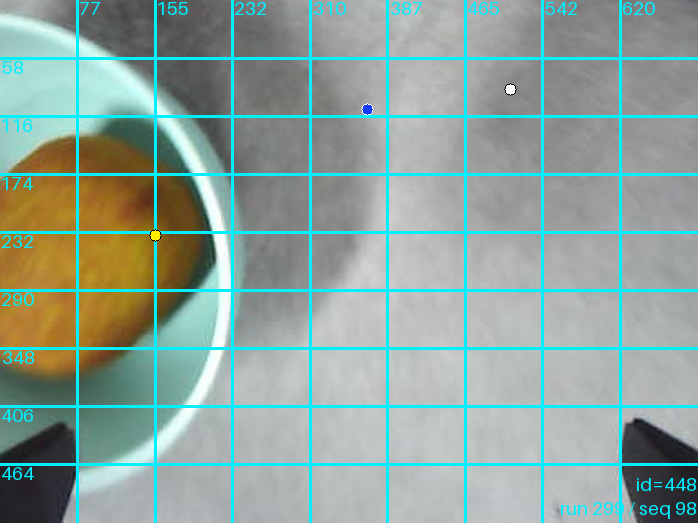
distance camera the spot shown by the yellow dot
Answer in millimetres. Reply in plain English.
Depth: 197 millimetres.
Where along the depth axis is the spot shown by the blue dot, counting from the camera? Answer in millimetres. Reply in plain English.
Maybe 218 millimetres.
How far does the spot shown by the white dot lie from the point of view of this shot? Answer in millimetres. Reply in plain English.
Close to 209 millimetres.
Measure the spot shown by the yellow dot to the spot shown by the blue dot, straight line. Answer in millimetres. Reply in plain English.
Just about 71 millimetres.
